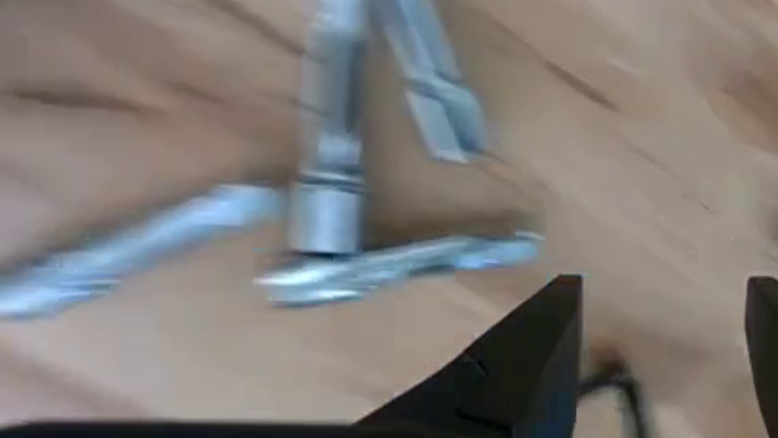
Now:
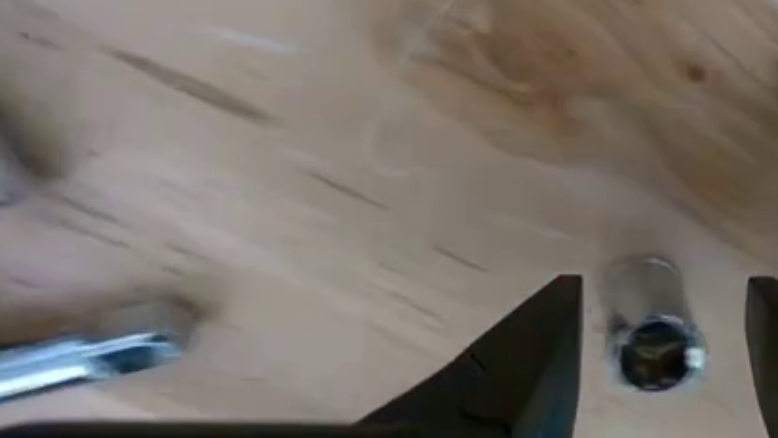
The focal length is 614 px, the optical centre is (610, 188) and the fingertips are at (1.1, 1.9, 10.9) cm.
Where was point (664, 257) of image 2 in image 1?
out of view
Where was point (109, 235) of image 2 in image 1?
[497, 173]
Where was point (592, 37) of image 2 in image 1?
out of view
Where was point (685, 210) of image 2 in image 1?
out of view
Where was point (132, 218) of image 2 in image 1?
[516, 163]
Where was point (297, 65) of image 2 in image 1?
[642, 80]
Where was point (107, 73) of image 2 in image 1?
[534, 72]
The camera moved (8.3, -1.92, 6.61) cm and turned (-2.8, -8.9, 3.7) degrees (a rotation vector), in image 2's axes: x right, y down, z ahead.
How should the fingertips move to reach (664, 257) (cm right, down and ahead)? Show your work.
Same point in image 1: out of view, so can't triangulate
Depth: about 11.5 cm
Right of the camera = (x - centre x) * depth / focal length = (664 - 610) * 11.5 / 614 = 1.0 cm
Down from the camera = (y - centre y) * depth / focal length = (257 - 188) * 11.5 / 614 = 1.3 cm
Offset = (right, down, depth) - fingertips = (1.0, 1.3, 11.5) - (1.1, 1.9, 10.9) = (-0.1, -0.6, 0.6) cm
Would the fingertips close on that exact spot? maybe
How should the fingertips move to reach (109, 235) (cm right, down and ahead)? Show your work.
Same point in image 1: (497, 173)
Lens distortion: small
Without the rotation = (497, 173) rotated by (2.8, 8.9, -3.7) degrees = (592, 148)
Shift in x = 592 - 109 = 483 px
Pixels from centre = 592 - 610 = -18 px
Depth = (focal length * move right - pixels from centre * move ahead) / shift = (614 * 8.3 - (-18) * 6.61) / 483 = (5096.2 - (-118.98)) / 483 = 5215.18 / 483 = 10.8 cm
Right of the camera = (x - centre x) * depth / focal length = (109 - 610) * 10.8 / 614 = -8.8 cm
Down from the camera = (y - centre y) * depth / focal length = (235 - 188) * 10.8 / 614 = 0.8 cm
Offset = (right, down, depth) - fingertips = (-8.8, 0.8, 10.8) - (1.1, 1.9, 10.9) = (-9.9, -1.1, -0.1) cm
Would the fingertips close on that exact spot? no
